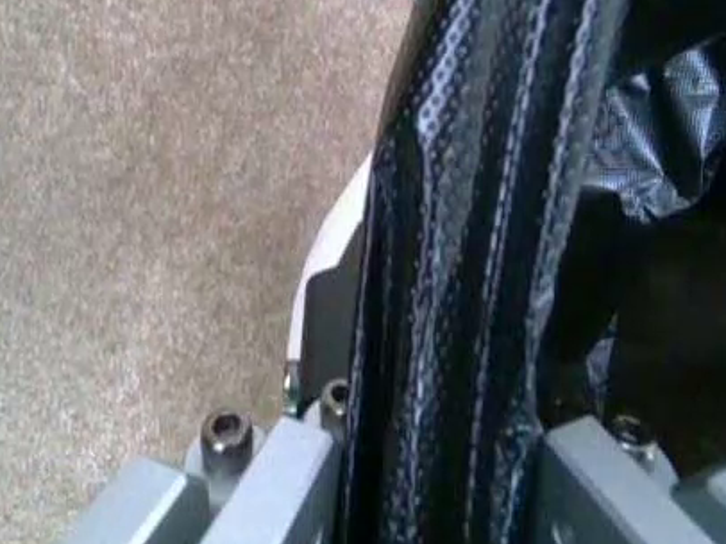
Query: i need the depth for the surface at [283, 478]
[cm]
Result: 7.9 centimetres.
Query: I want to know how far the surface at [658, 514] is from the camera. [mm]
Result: 73 millimetres.
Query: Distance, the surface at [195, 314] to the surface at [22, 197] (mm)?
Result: 110 millimetres.
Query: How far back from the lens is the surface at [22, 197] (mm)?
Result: 307 millimetres.
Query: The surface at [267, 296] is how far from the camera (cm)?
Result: 39.2 centimetres.
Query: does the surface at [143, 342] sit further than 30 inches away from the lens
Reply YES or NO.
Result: NO.
